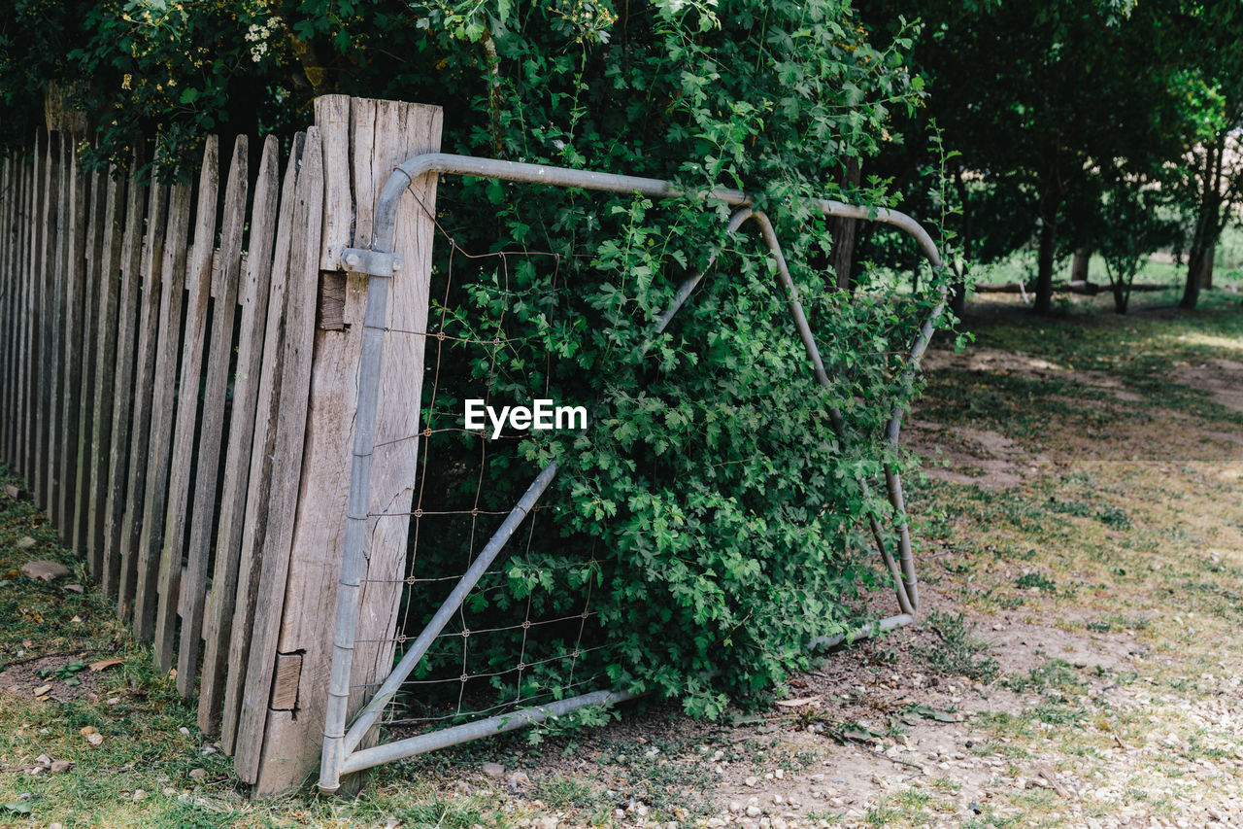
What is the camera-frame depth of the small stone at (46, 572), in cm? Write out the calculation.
Edge pixels: (21, 571), (70, 571)
Real size across the line of sight ≈ 22.6 cm
Size in the image = 70 − 21 = 49 px
Focal length ≈ 1010 px
Distance = focal length × real size / size in the image = 1010 × 22.6 / 49 = 465.8 cm
